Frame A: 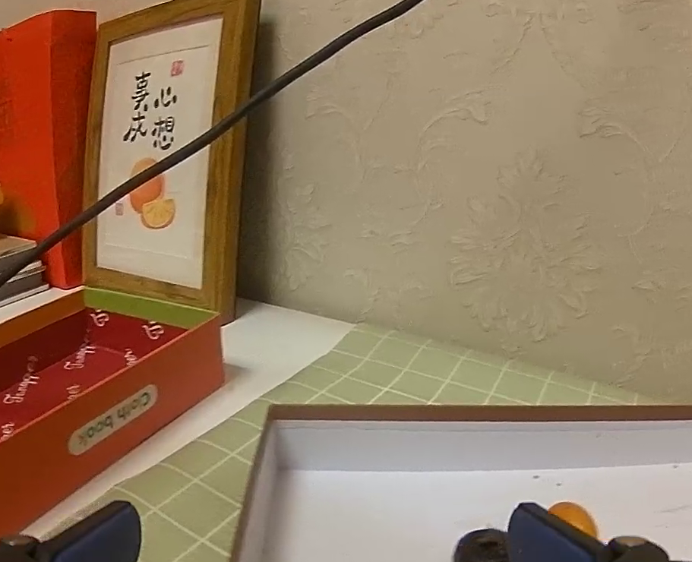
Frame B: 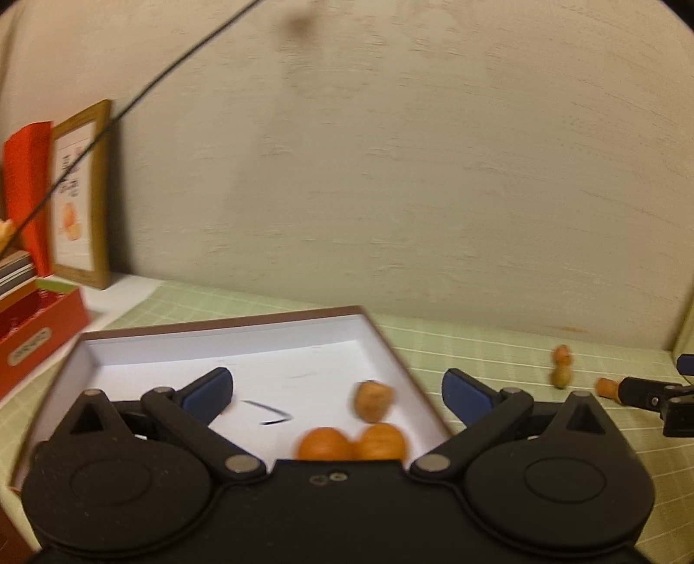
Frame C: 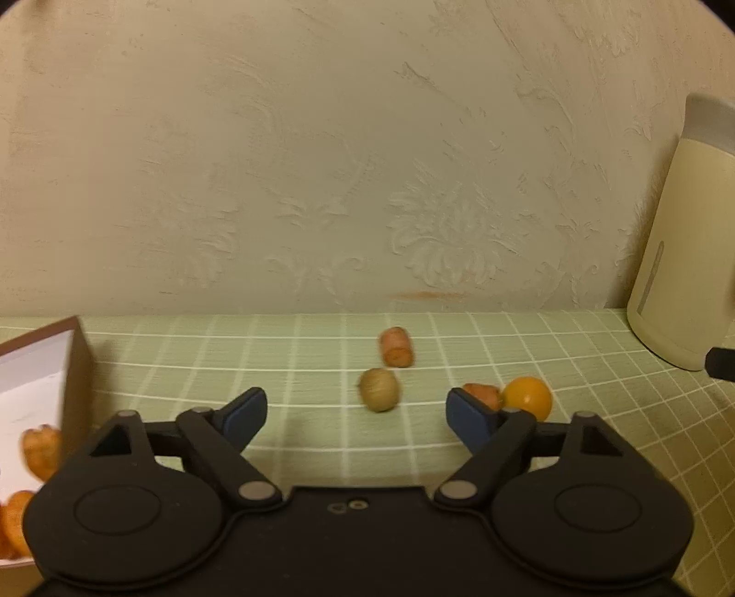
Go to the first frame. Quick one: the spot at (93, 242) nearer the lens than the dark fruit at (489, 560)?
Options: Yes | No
No
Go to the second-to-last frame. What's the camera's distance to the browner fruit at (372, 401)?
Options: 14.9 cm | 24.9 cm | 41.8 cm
24.9 cm
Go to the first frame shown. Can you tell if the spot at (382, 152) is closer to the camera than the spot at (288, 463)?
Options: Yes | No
No
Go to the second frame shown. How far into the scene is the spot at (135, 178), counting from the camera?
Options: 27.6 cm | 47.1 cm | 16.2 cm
47.1 cm
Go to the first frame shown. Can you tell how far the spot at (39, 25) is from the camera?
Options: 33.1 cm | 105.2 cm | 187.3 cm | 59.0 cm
59.0 cm
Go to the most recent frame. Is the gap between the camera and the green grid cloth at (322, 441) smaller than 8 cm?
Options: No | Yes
No
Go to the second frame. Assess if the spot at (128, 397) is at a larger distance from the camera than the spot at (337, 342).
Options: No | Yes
No
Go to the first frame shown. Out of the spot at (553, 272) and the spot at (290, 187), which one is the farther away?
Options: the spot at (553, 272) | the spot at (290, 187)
the spot at (290, 187)
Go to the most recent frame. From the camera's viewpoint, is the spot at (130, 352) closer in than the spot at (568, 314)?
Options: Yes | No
Yes
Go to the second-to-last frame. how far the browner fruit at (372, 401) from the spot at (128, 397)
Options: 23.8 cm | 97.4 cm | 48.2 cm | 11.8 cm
23.8 cm
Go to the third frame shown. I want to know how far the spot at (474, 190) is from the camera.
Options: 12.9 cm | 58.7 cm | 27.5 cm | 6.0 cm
27.5 cm
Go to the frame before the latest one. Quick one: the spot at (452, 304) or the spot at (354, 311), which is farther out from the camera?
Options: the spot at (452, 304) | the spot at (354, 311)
the spot at (452, 304)
